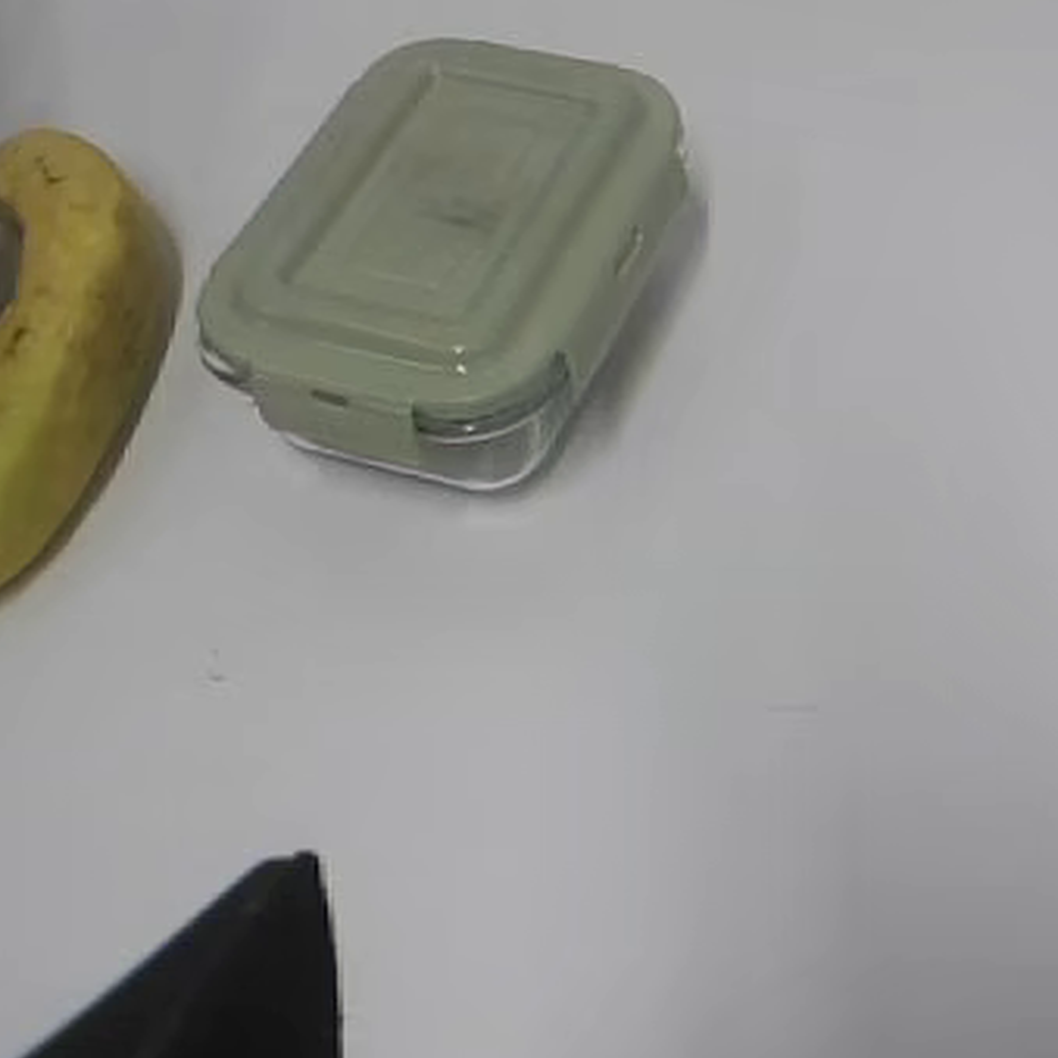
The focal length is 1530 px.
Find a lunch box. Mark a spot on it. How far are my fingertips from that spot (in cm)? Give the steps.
Where the fingertips would meet: at (709, 963), depth ~ 12.1 cm
Lunch box: at (444, 257), depth ~ 40.3 cm
Forward = object depth - fingertip depth = 40.3 - 12.1 = 28.2 cm
Right of the fingertips ~ -7.2 cm
Down from the fingertips ~ -12.6 cm
Distance = sqrt(forward**2 + right**2 + down**2) = sqrt(28.2**2 + (-7.2)**2 + (-12.6)**2) = 31.7 cm
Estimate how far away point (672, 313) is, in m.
0.471
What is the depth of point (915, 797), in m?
0.372
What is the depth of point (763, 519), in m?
0.424
